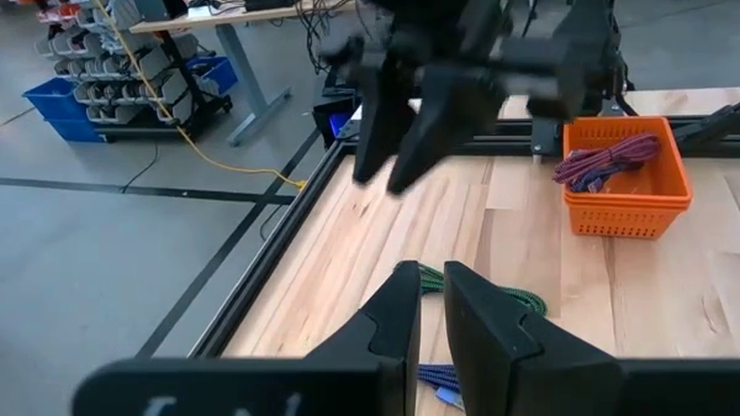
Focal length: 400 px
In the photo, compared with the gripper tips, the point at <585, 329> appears lower.
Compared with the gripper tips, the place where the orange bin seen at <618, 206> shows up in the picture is higher.
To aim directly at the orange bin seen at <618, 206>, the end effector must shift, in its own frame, down.
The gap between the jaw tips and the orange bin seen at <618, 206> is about 36.5 centimeters.
